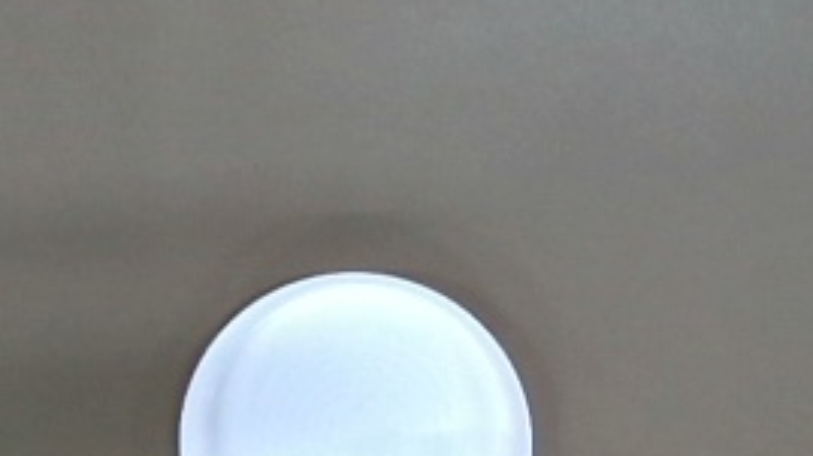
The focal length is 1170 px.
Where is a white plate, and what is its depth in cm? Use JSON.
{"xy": [355, 403], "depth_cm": 62.3}
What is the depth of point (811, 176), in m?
0.61
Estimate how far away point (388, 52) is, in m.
0.61
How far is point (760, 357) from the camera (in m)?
0.62
